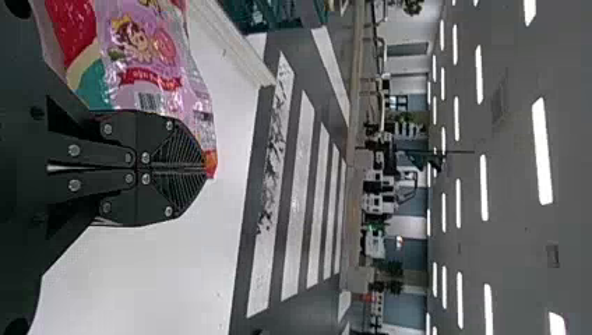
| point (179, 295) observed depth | 41.0 cm |
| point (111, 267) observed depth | 31.0 cm |
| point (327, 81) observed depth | 458.7 cm |
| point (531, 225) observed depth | 378.5 cm |
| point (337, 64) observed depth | 524.2 cm |
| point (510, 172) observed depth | 454.7 cm |
